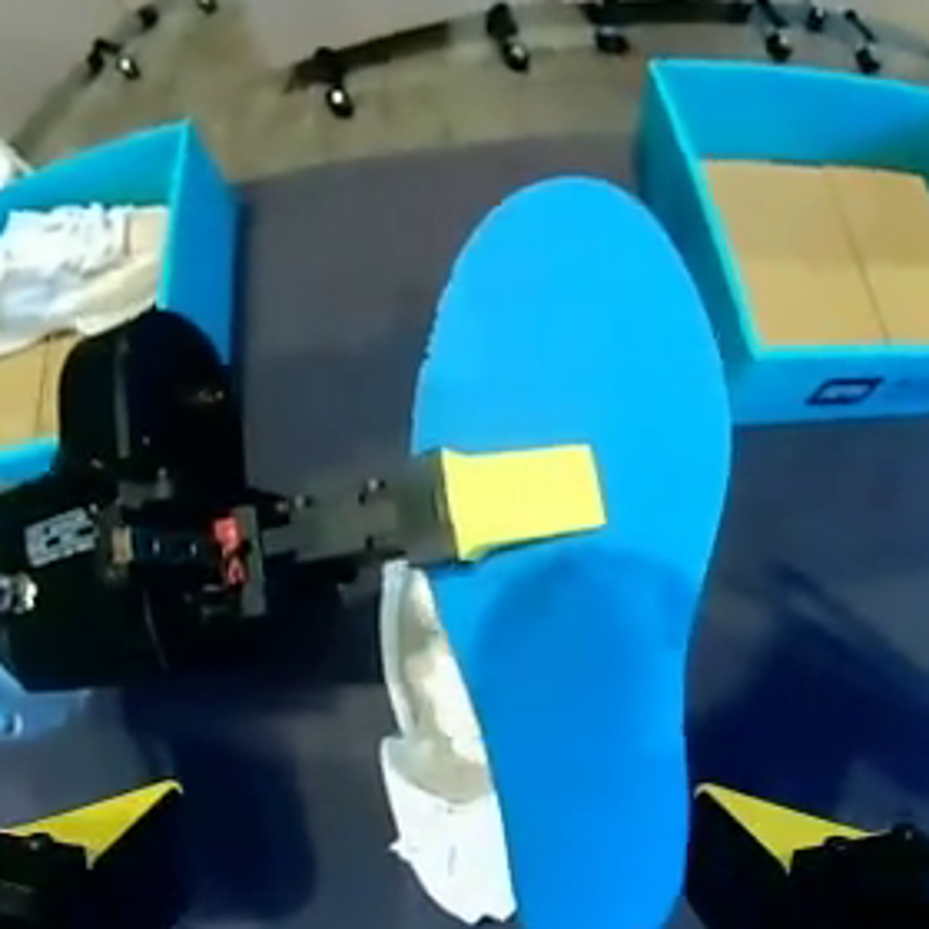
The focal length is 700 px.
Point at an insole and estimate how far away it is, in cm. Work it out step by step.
Location: (569, 333)
Endpoints: (432, 590), (708, 552)
Size in pixels = √((708 - 432)² + (590 - 552)²) = 279 px
Actual size ≈ 7.5 cm
Depth = focal length × actual size / size in pixels = 700 × 7.5 / 279 = 18.8 cm
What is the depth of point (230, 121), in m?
1.62
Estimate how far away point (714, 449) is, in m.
0.18
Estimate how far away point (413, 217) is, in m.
0.62
